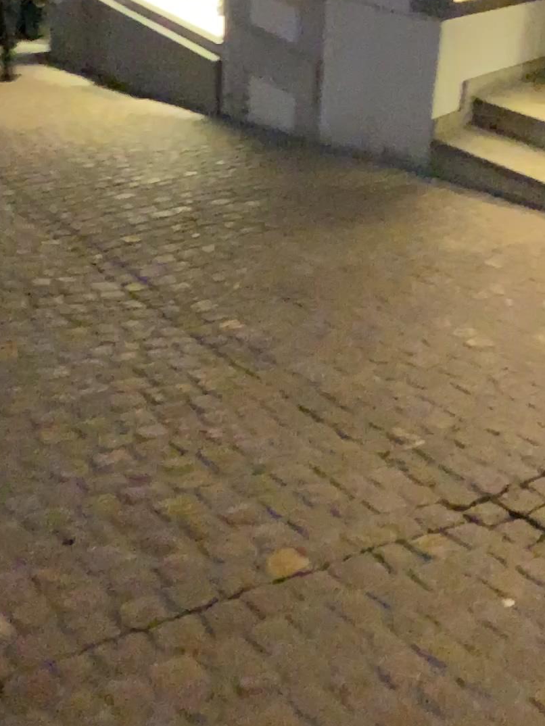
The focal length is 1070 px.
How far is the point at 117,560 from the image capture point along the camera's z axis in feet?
7.37

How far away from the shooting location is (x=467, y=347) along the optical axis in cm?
336

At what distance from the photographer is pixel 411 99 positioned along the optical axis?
5.02m

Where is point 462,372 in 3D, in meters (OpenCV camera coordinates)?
(0.57, 0.03, 3.20)

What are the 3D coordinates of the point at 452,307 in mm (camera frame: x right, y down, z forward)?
(615, -191, 3672)

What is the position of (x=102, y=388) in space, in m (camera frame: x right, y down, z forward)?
(-0.49, 0.07, 3.10)

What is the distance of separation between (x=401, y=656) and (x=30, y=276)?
8.34ft

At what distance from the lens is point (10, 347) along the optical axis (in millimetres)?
3362

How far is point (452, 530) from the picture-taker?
2397 millimetres

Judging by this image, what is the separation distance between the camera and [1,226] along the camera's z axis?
474 centimetres

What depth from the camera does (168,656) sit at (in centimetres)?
194

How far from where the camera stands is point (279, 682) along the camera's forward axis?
1.87 m

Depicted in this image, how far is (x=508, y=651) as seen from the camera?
1.98 m

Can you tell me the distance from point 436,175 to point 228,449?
2.64 meters

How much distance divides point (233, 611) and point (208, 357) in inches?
53.3
